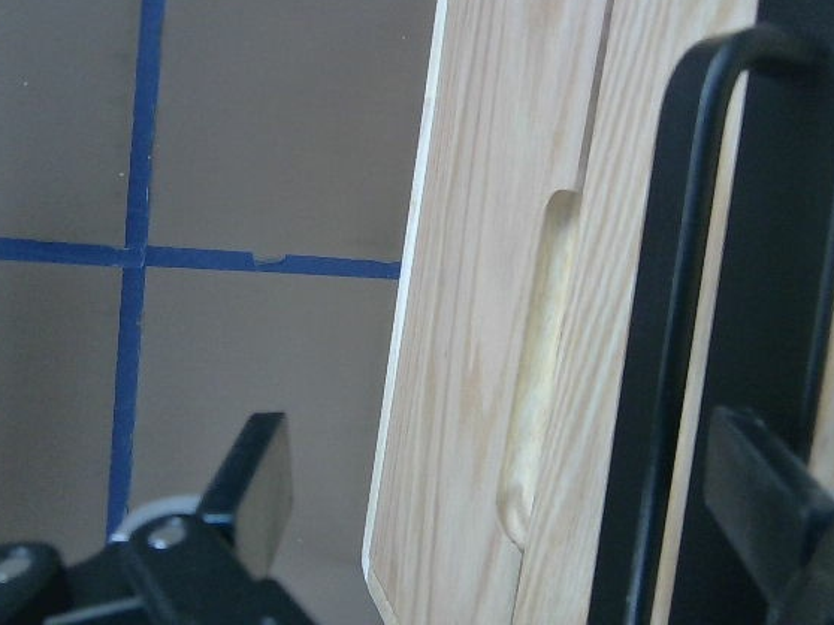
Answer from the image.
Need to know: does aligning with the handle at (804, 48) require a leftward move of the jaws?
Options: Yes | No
No

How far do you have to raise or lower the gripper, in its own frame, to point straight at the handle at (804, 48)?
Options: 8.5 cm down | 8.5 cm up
8.5 cm up

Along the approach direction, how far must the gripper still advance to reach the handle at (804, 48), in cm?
0.5 cm

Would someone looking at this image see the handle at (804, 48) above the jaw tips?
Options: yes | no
yes

